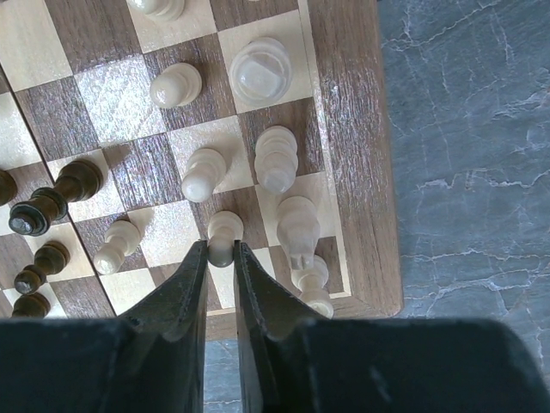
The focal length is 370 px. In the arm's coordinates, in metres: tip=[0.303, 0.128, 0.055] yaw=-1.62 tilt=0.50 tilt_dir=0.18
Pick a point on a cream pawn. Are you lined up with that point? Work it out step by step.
Cream pawn: at (225, 225)
Spot straight below the gripper: (224, 238)
Error right in the image: about 0.001 m
Error up in the image: about 0.004 m
Image right, in the arm's axes = (cos(yaw), sin(yaw)) = (cos(-1.62), sin(-1.62)) = (-0.049, -0.999)
Image up, in the arm's axes = (-sin(yaw), cos(yaw)) = (0.999, -0.049)
Move = error right * image right + error up * image up = 0.001 * (-0.049, -0.999) + 0.004 * (0.999, -0.049) = (0.004, -0.001) m
New position = tip + move = (0.303, 0.128) + (0.004, -0.001) = (0.307, 0.127) m
Distance to move = sqrt(0.004^2 + (-0.001)^2) = 0.004 m
Lined up (within 0.02 m)? 0.004 < 0.02, so yes
